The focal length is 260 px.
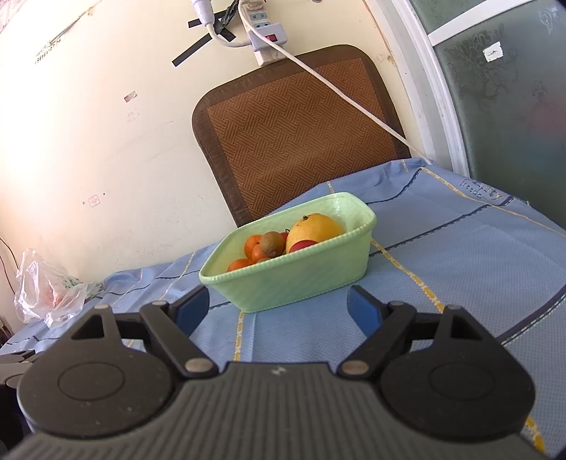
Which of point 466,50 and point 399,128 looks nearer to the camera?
point 466,50

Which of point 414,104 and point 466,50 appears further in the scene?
point 414,104

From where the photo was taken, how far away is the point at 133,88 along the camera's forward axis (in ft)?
1.491

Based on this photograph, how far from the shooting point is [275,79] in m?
0.432

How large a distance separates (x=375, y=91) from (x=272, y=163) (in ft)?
0.843

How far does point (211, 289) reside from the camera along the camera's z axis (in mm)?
330

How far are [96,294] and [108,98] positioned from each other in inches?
18.02

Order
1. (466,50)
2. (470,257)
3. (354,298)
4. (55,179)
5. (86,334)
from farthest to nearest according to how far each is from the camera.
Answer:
(55,179) > (466,50) > (470,257) > (354,298) > (86,334)

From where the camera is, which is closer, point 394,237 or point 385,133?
point 394,237

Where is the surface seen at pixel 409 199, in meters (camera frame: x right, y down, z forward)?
(0.197, -0.041, 0.357)

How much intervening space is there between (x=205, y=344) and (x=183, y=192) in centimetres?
37.8

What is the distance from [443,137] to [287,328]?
464mm

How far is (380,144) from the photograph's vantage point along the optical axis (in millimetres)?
479

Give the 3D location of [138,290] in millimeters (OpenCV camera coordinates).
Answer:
(-273, 123, 456)

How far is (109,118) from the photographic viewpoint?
18.55 inches

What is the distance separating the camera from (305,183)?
0.501 meters

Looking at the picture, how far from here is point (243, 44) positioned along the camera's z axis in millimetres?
377

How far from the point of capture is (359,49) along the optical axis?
0.423 metres

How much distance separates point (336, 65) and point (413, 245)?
14.76 inches

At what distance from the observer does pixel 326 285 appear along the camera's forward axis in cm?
22.4

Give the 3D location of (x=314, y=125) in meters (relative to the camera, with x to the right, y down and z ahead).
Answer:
(0.070, -0.191, 0.468)

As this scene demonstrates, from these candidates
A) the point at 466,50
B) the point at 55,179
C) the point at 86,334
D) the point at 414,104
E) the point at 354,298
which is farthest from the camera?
the point at 55,179

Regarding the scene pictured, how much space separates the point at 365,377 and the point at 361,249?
166mm
